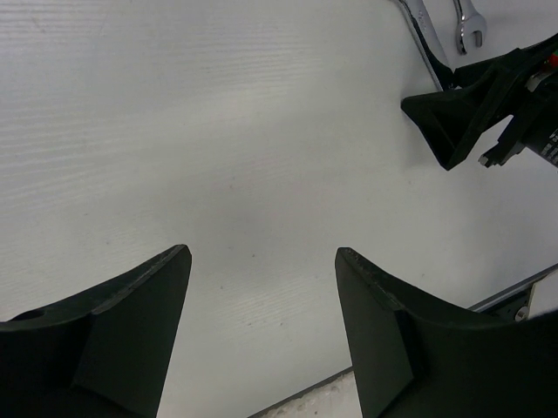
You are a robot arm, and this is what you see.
Prompt: Should a hand pushing the small wrench at [472, 23] toward the gripper rest on its left side, camera's view?
Response: No.

Prompt: To get the silver wrench at [419, 30] out of the picture by the longest sideways route, do I slide it left or right?
Response: Left.

Prompt: To put the small wrench at [472, 23] dead centre, is aiming the camera a bit more to the right the correct fix?
Response: Yes.

Prompt: To centre the silver wrench at [419, 30] by trimming the frame, which side should I trim, right or left?
Response: Left.

